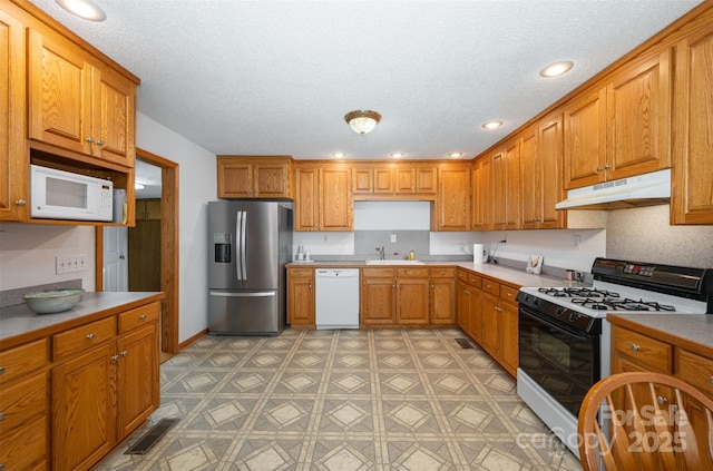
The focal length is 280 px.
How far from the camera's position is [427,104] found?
236 cm

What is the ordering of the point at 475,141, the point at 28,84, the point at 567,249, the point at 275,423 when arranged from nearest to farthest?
the point at 28,84
the point at 275,423
the point at 567,249
the point at 475,141

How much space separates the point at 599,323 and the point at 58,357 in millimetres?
2770

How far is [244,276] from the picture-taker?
3574 millimetres

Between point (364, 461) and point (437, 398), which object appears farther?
point (437, 398)

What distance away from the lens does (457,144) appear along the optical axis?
3422 millimetres

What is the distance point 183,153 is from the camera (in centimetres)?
319

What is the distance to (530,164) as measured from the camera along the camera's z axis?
107 inches

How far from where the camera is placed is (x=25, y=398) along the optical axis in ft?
4.00

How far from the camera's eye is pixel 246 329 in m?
3.61

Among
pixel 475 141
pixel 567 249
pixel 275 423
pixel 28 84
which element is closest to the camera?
pixel 28 84

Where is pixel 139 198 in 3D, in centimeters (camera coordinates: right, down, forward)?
(-472, -80, 615)

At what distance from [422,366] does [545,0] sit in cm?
284

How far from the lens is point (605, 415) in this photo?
1508mm

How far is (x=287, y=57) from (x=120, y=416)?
2.39m

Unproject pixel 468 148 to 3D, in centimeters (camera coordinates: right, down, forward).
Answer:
(143, -111, 360)

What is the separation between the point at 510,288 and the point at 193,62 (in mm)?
2990

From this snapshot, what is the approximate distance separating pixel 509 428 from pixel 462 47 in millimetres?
2476

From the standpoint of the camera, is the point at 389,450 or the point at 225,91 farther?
the point at 225,91

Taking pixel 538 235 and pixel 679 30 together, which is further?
pixel 538 235

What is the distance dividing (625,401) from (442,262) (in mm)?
2916

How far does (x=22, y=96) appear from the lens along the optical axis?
1.39 m

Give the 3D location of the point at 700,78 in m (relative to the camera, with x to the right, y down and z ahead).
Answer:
(1.69, -0.77, 1.39)
